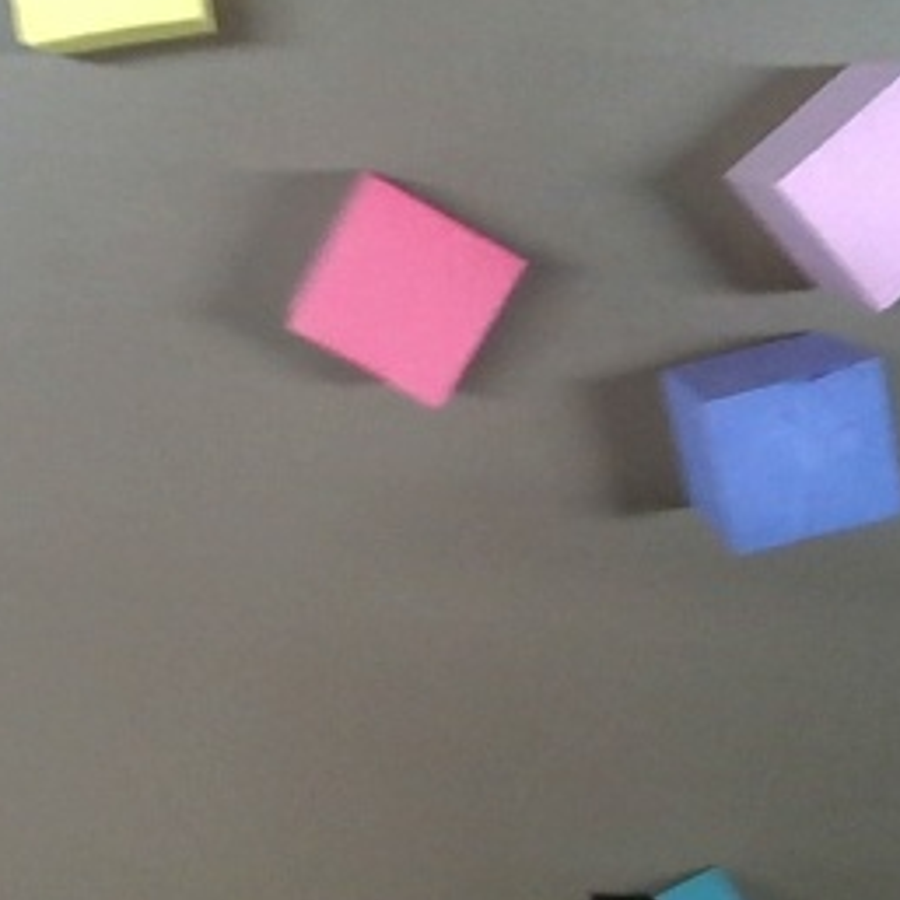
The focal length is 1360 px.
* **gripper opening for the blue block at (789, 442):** 7.4 cm.
